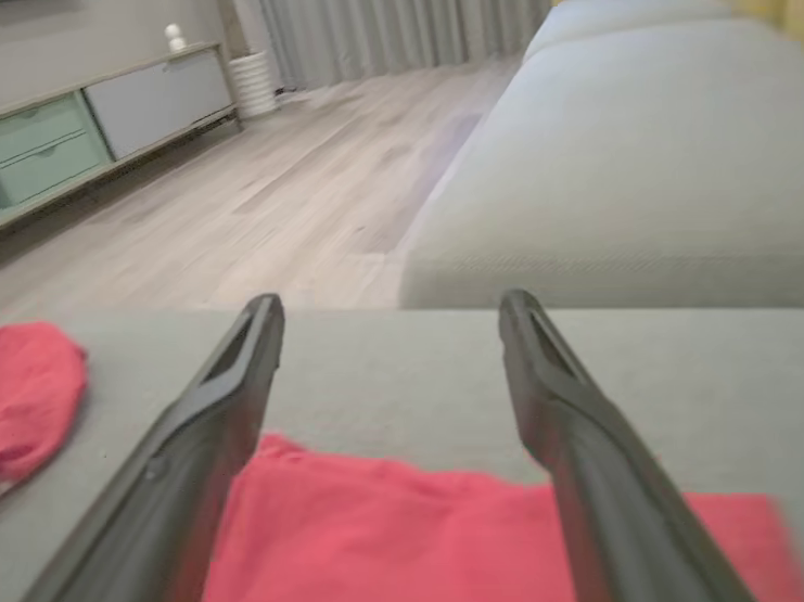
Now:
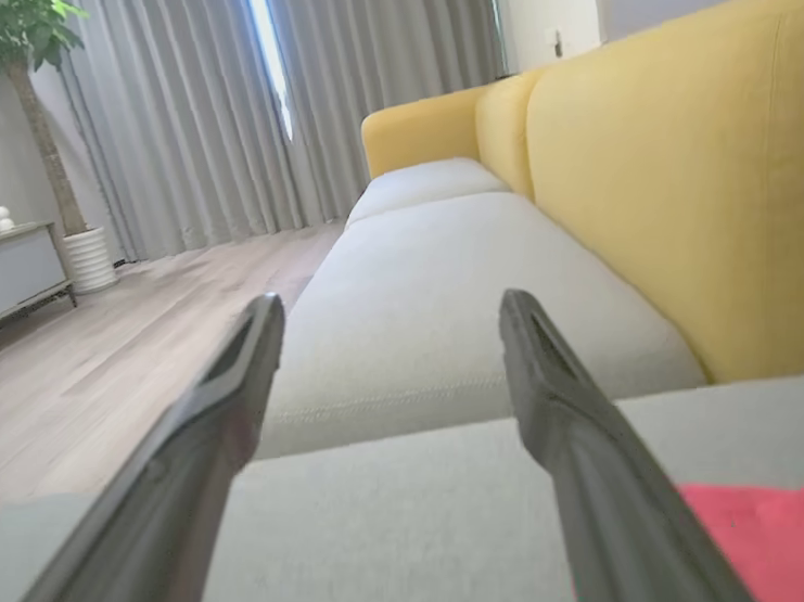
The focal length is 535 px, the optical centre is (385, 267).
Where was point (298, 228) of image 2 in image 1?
[459, 62]
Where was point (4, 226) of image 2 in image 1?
[176, 45]
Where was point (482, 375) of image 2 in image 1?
[737, 247]
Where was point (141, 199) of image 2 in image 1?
[301, 23]
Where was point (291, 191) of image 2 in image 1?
[455, 18]
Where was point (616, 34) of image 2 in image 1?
out of view
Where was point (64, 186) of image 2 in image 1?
[229, 5]
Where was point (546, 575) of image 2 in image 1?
out of view
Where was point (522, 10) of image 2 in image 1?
out of view
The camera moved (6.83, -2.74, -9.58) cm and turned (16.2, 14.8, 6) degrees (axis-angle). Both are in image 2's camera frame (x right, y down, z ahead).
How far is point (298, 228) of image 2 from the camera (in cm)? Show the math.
Match in image 1: (459, 62)
Lens distortion: small
Corrected for the turn = (459, 62) rotated by (-16.2, -14.8, -6) degrees = (306, 224)
Parallax in x = 306 − 298 = 8 px, too small to triangulate
Estimated depth ≈ 378.5 cm
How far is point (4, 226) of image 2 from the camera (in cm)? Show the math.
Match in image 1: (176, 45)
Lens distortion: small
Corrected for the turn = (176, 45) rotated by (-16.2, -14.8, -6) degrees = (1, 220)
Parallax in y = 220 − 226 = -6 px, too small to triangulate
Estimated depth ≈ 274.9 cm
